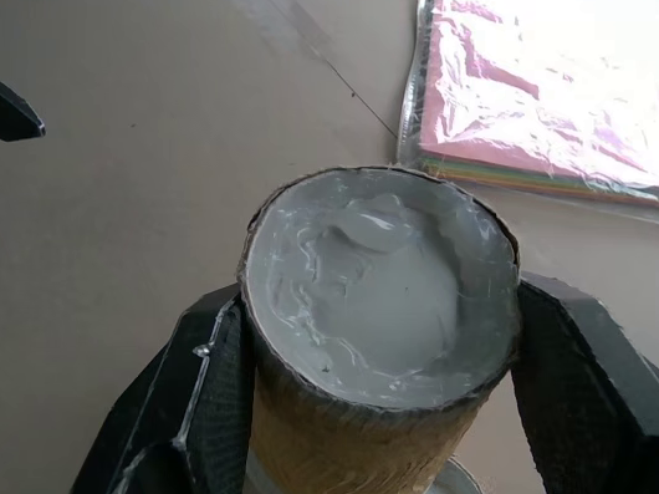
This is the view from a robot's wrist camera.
[INFO] the point at (306,116) camera range: 368 mm.
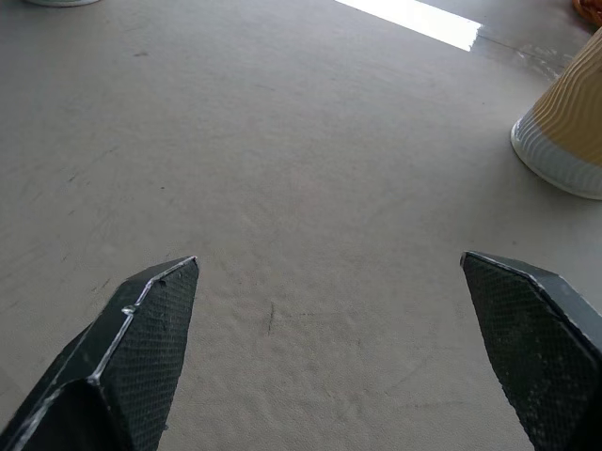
[INFO] the point at (235,144) camera range: 196 mm.
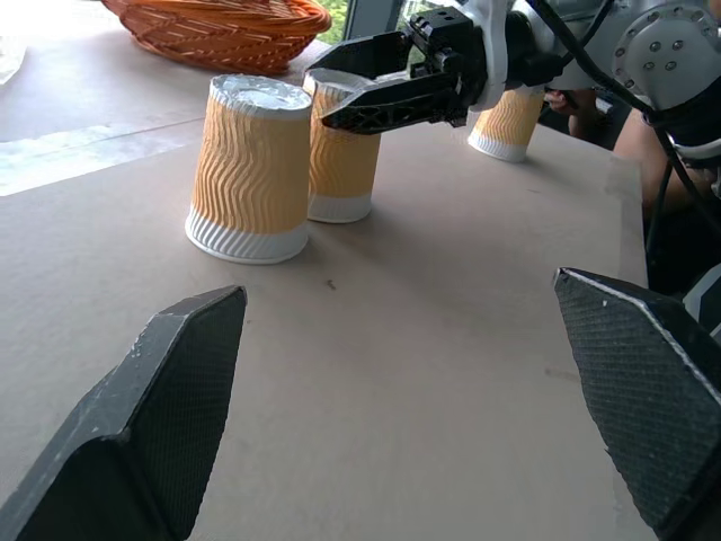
[INFO] the point at (352,467) camera range: 163 mm.
